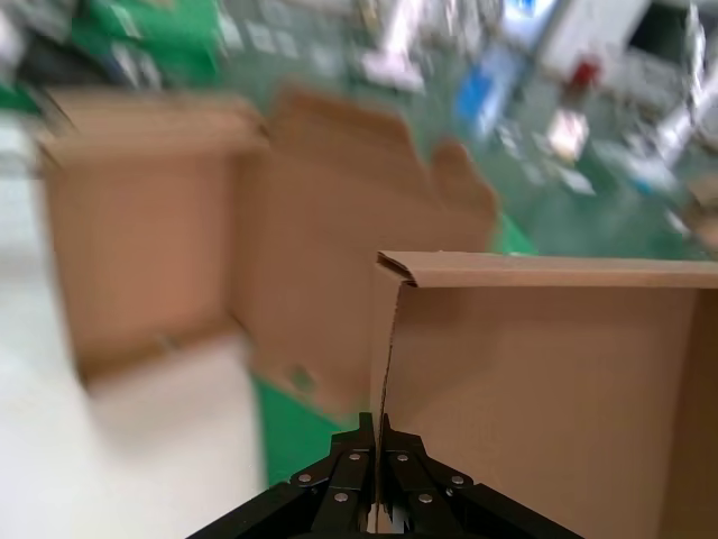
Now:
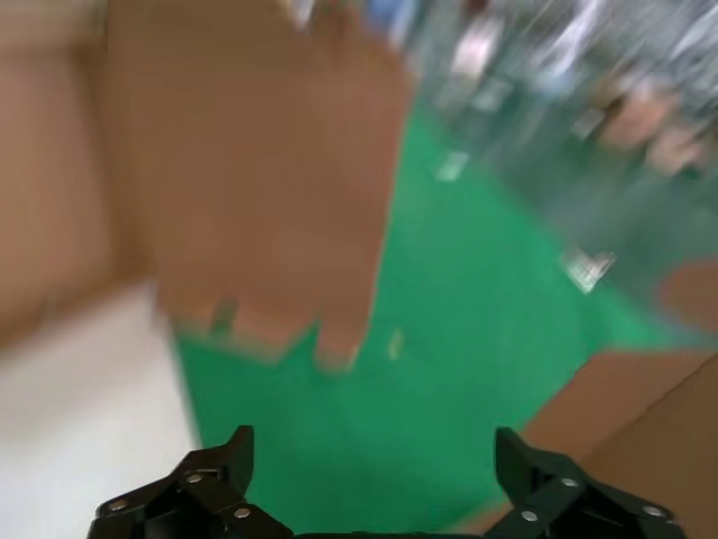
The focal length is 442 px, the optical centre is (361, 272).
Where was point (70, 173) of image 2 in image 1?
[213, 206]
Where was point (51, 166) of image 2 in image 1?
[202, 200]
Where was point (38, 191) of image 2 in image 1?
[189, 218]
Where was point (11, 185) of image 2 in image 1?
[172, 212]
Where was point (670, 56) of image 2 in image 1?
out of view
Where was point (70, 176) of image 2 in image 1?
[213, 209]
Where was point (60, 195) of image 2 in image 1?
[202, 222]
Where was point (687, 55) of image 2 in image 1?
out of view
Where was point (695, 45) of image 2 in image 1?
out of view
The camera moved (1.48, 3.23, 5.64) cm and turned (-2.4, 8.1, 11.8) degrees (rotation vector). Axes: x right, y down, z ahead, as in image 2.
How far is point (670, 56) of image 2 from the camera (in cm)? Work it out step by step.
In image 1: out of view, so can't triangulate
Depth by eye ~ 238.9 cm
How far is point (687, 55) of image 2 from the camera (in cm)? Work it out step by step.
In image 1: out of view, so can't triangulate
Depth by eye ~ 237.8 cm
